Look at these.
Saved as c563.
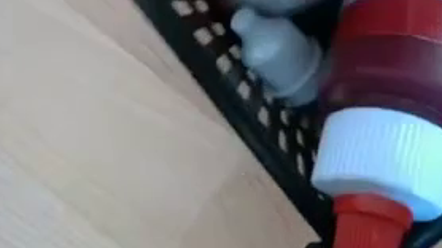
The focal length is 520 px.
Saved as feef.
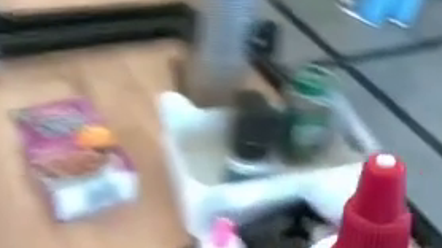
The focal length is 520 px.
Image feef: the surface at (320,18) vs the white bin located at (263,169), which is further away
The surface at (320,18).
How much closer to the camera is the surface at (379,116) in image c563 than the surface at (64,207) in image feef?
38.8 cm.
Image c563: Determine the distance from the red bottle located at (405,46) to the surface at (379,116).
1.4 cm.
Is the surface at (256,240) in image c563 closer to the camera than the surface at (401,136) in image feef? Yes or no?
Yes.
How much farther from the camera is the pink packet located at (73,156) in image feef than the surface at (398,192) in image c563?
41.7 cm.
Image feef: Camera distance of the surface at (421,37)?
283.7 cm.
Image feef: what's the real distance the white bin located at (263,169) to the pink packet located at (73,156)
17.8 cm.
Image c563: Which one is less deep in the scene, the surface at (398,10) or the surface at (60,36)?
The surface at (398,10).
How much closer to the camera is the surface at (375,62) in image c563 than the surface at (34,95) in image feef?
54.3 cm.
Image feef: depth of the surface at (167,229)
50.0 cm.
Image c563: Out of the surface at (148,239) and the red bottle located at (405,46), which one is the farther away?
The surface at (148,239).
